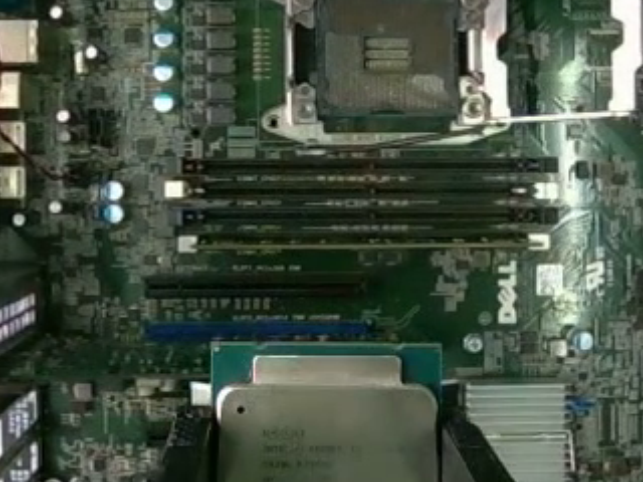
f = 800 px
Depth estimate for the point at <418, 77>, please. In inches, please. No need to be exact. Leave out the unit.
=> 13
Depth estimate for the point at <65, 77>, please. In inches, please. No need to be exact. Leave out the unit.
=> 13
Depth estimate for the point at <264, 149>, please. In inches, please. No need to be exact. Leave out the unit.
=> 13
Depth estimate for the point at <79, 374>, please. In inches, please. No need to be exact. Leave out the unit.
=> 11
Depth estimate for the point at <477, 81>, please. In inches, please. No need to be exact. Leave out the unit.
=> 13
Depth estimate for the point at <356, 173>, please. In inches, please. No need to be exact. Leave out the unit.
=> 13
